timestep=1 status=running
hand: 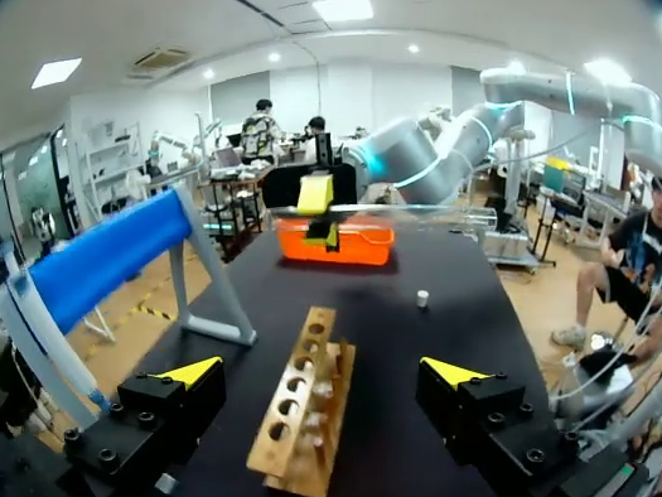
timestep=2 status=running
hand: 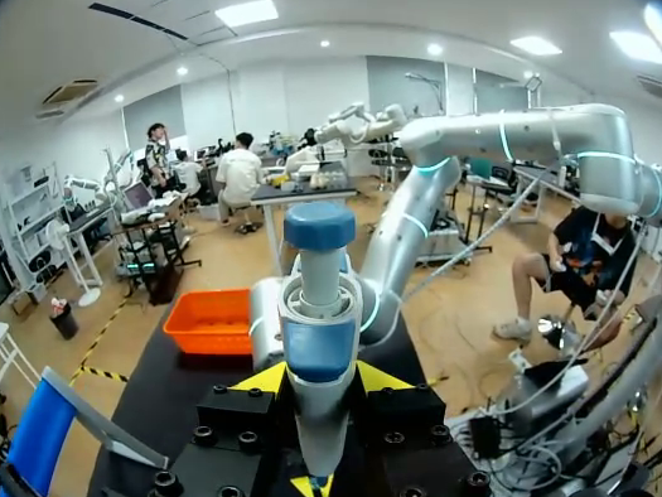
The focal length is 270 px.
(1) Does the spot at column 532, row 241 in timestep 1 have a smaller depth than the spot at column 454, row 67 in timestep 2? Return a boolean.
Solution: true
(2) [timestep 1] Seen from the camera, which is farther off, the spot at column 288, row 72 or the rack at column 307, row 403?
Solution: the spot at column 288, row 72
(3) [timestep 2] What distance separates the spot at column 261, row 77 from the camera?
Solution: about 4.14 metres
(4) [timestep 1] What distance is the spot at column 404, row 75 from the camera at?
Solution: about 4.24 metres
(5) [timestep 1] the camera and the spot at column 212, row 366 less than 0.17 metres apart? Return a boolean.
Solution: true
